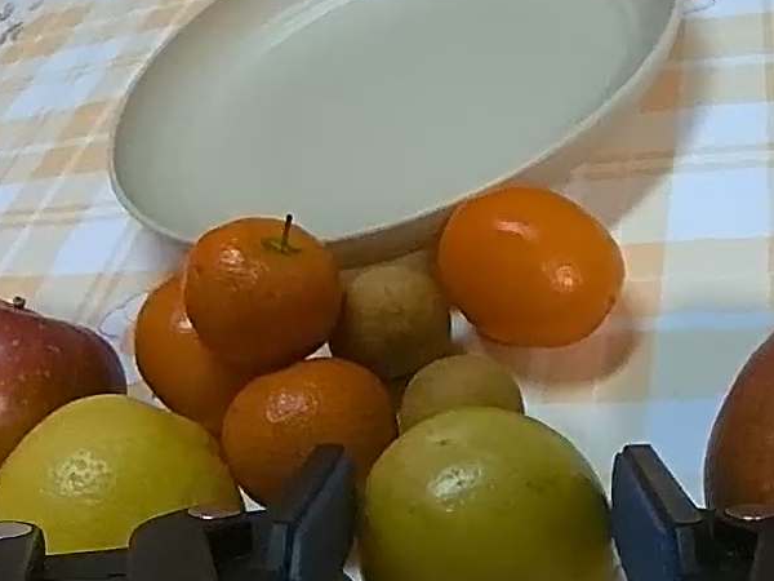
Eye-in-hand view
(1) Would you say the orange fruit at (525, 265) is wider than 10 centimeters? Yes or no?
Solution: No.
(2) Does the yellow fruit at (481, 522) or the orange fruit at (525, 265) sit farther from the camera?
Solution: The orange fruit.
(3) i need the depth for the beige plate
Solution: 32.7 centimeters.
